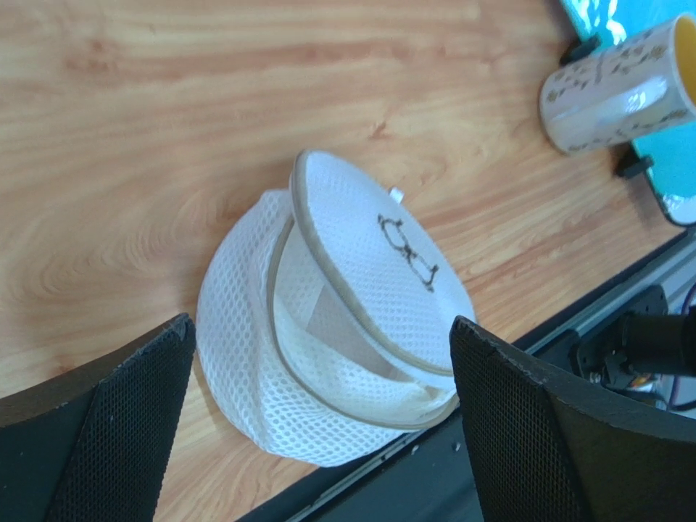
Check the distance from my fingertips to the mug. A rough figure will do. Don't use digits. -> thirty-eight centimetres
